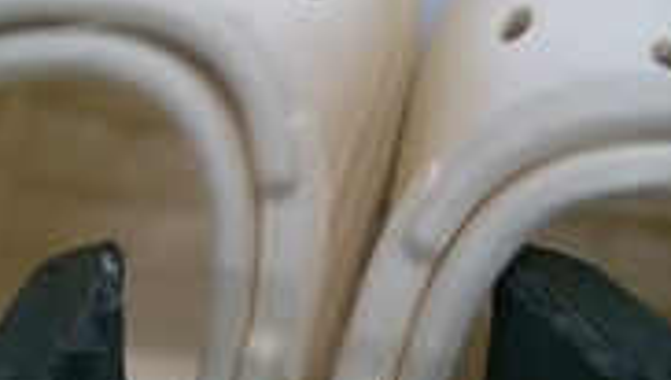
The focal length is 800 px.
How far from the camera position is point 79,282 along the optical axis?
90 millimetres

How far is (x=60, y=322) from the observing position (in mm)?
80

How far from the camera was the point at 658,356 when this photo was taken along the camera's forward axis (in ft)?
0.262

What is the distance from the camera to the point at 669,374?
0.253 feet
